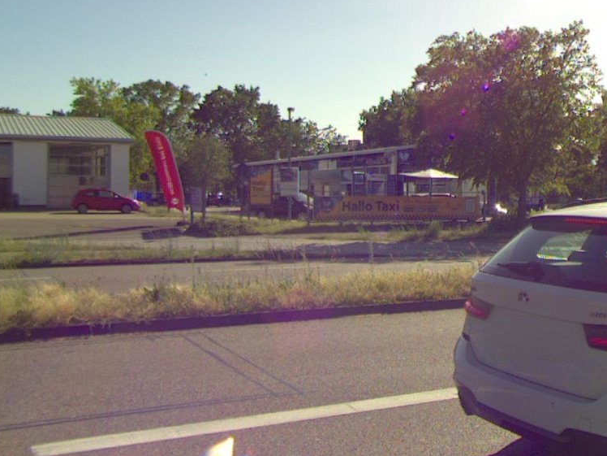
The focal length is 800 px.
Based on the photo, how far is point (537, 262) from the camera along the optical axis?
3.88 meters

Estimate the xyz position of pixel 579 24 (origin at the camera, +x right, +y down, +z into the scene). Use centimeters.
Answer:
(1132, -800, 3127)

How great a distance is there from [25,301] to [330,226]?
80.3ft

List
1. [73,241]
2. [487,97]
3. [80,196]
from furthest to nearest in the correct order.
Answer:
[80,196]
[487,97]
[73,241]

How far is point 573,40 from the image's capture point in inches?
1253

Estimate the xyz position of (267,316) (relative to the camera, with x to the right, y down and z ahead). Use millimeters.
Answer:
(-369, 932, 9046)

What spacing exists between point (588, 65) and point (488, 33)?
4.42 metres

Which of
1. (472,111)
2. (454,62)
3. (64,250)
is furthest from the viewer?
(454,62)

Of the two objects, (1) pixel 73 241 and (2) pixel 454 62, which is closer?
(1) pixel 73 241

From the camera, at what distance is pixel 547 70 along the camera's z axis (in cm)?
3122

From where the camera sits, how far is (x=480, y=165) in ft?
99.3

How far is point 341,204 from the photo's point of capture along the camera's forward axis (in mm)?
34606

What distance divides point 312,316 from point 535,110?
24721 mm

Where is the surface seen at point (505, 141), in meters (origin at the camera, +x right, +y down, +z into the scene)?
(8.22, -3.38, 31.53)

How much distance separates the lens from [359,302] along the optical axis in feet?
31.6

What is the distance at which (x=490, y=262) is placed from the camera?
13.4ft

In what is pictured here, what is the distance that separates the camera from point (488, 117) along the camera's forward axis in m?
29.3

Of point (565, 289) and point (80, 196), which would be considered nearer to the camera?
point (565, 289)

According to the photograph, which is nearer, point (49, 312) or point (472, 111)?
point (49, 312)

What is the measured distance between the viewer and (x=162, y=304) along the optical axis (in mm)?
8859

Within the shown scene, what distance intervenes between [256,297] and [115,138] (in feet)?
162

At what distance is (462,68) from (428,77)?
1726 millimetres

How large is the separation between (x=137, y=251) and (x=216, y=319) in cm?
1293
